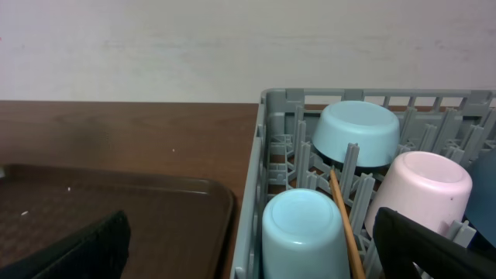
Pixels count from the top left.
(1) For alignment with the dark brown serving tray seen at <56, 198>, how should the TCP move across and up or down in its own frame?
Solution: 26.5 centimeters to the left and 14.9 centimeters down
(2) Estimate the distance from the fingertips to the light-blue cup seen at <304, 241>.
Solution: About 8.0 centimeters
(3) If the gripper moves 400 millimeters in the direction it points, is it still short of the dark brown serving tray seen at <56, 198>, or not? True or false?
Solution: False
